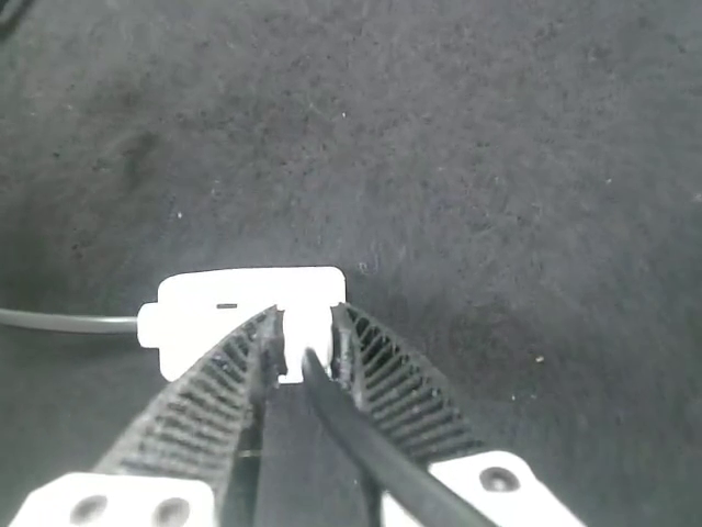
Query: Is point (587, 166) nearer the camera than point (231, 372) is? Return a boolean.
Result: false
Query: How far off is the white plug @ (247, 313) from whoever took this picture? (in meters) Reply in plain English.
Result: Roughly 0.129 m from the viewpoint.
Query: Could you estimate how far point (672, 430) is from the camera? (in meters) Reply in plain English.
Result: I'd estimate 0.140 m.
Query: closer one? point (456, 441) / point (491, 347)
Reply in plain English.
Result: It's point (456, 441).
